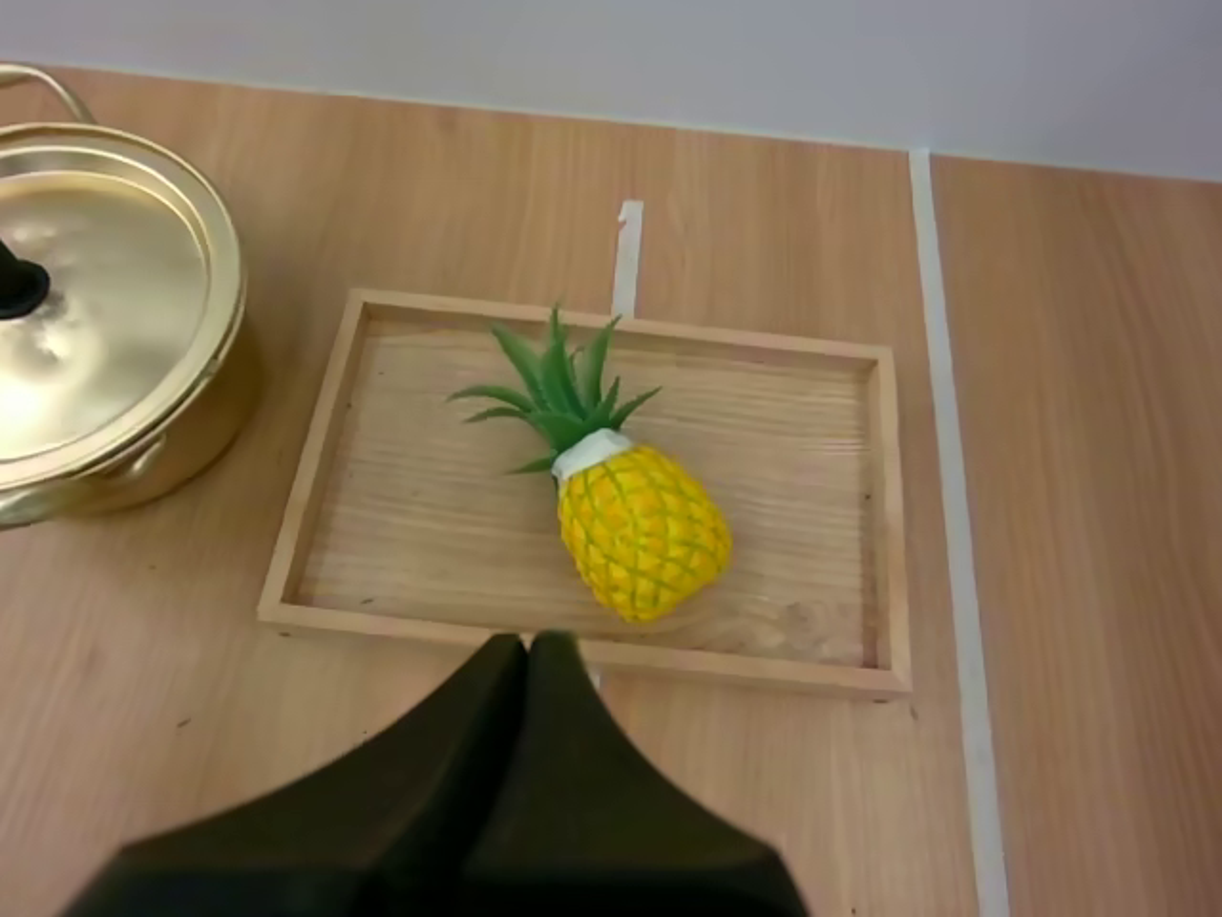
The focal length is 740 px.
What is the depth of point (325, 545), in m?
0.318
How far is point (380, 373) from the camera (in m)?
0.351
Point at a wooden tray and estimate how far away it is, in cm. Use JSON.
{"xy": [403, 537], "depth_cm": 32.1}
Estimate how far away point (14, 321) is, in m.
0.276
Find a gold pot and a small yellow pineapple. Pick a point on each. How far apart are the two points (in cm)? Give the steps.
Gold pot: pixel (96, 325), depth ≈ 28.2 cm
Small yellow pineapple: pixel (621, 505), depth ≈ 27.2 cm
Offset across the image ≈ 21.3 cm
Depth offset = 28.2 - 27.2 = 1.0 cm
Total distance = √(offset across the image² + depth offset²) = √(21.3² + 1.0²) = 21.3 cm
